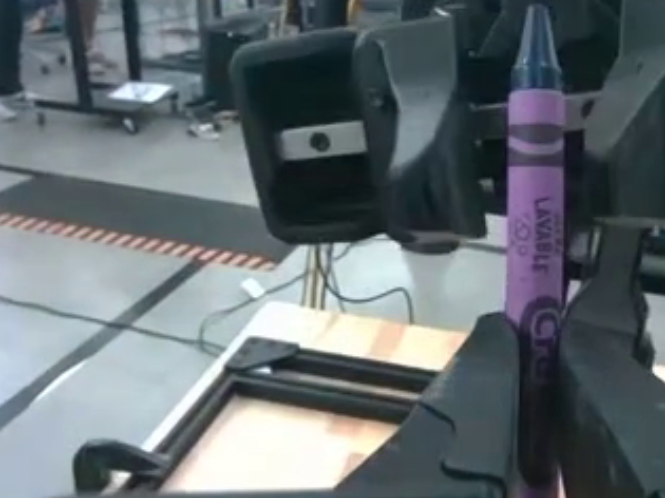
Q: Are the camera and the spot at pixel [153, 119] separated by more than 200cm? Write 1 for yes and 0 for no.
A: 1
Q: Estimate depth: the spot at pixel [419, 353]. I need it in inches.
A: The depth is 31.2in.
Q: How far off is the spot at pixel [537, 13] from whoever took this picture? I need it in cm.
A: Depth: 10.1cm.
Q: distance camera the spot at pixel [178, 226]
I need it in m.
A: Roughly 3.145m from the viewpoint.
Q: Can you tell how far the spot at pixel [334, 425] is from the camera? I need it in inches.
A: 27.3in from the camera.
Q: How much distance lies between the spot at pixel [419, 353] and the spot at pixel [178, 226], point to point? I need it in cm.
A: ~247.6cm
